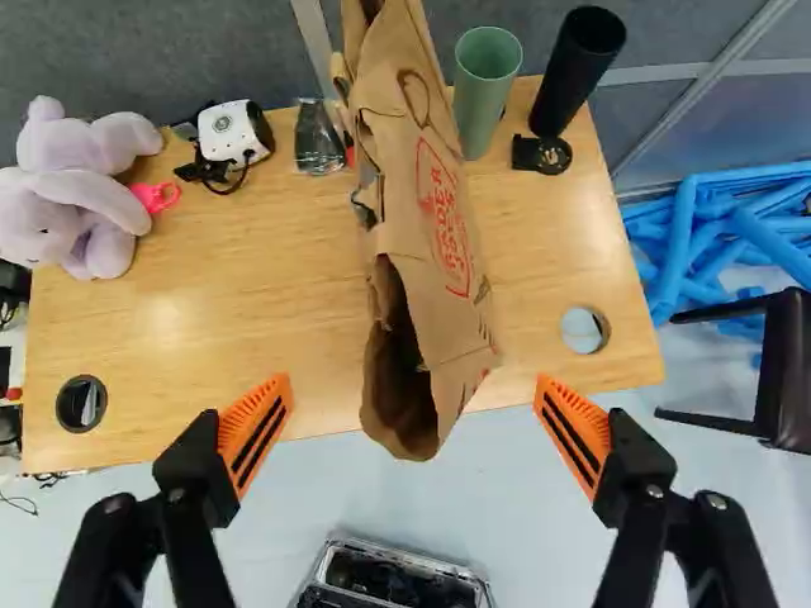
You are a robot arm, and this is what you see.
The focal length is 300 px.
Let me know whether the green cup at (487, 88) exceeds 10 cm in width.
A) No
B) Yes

A) No

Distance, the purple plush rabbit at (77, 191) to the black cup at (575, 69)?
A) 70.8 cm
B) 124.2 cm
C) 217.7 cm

A) 70.8 cm

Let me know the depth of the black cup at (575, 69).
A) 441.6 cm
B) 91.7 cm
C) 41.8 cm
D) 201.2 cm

C) 41.8 cm

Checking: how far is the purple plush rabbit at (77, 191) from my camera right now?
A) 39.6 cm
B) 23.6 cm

A) 39.6 cm

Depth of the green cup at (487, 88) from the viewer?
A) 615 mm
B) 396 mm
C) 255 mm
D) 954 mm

B) 396 mm

